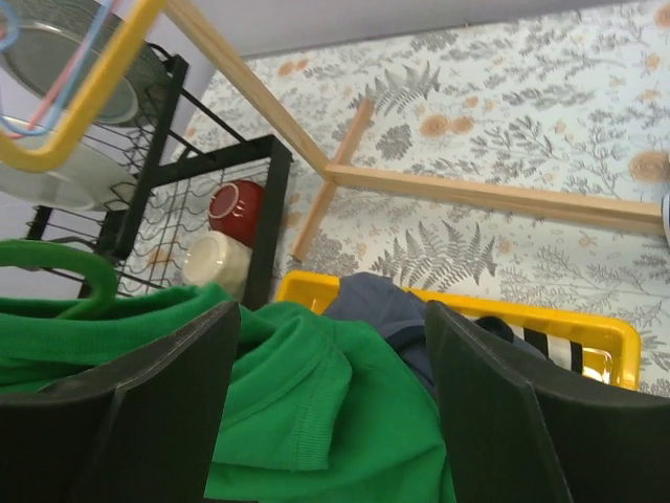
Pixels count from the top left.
Estimate depth: the point at <12, 368>.
a) 3 centimetres
b) 11 centimetres
c) 6 centimetres
d) 18 centimetres
d)
Distance from camera to the point at <465, 173>: does it exceed 30 centimetres?
a) Yes
b) No
a)
Work out how far the point at <245, 28> is from the camera's viewpoint.
a) 86 centimetres
b) 59 centimetres
a)
